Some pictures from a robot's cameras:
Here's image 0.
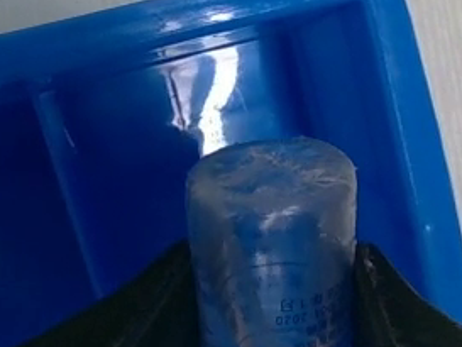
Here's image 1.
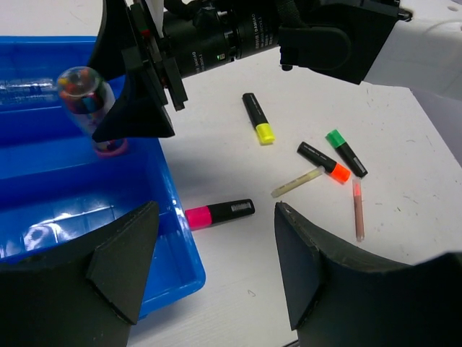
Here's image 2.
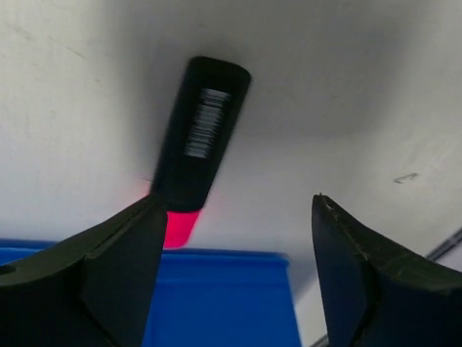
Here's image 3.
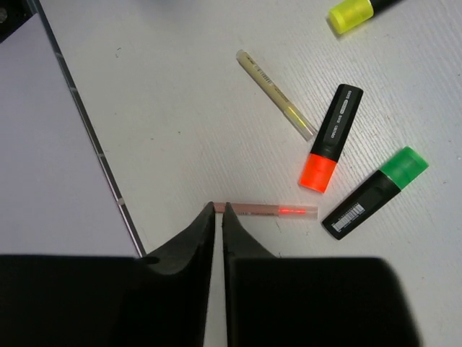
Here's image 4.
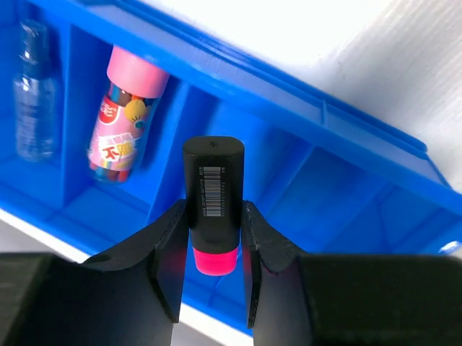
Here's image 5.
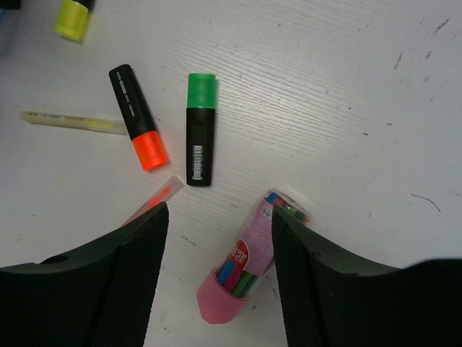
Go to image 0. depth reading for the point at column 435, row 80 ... 250 millimeters
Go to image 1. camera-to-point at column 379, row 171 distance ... 567 millimeters
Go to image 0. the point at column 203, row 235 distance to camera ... 123 millimeters
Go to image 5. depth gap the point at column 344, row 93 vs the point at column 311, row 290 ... 180 millimeters
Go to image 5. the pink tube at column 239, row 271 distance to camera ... 238 millimeters
